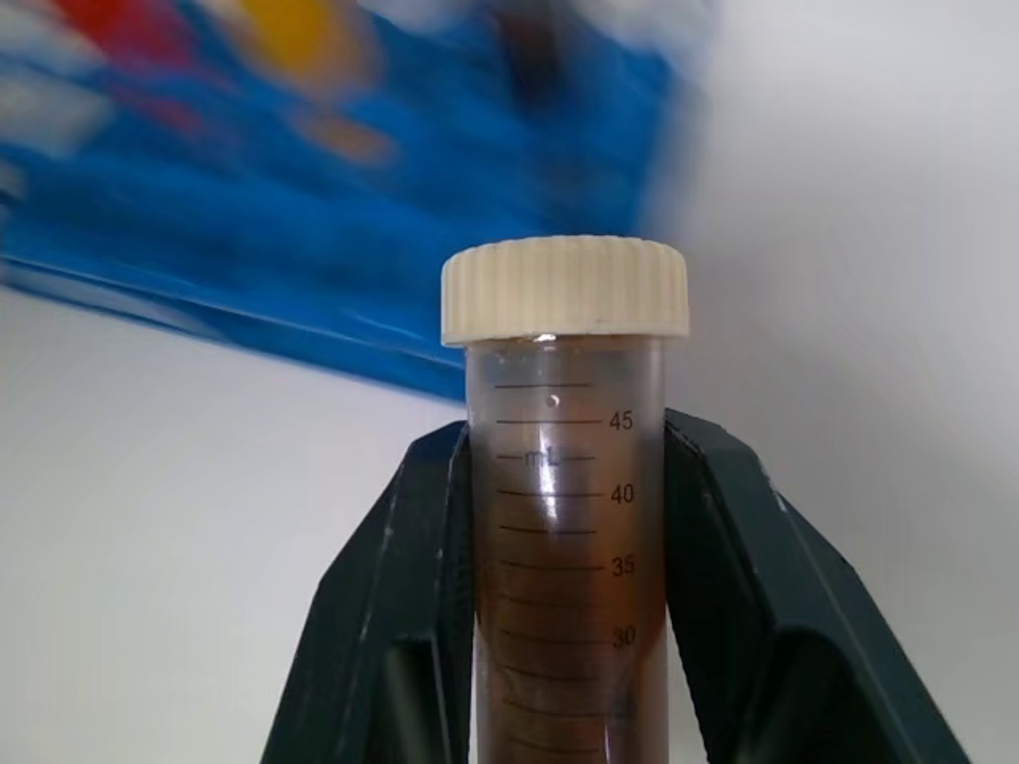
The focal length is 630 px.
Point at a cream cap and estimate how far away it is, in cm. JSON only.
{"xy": [558, 285], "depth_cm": 7.7}
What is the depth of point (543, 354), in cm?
7.9
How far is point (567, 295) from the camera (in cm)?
7.6
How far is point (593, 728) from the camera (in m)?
0.077
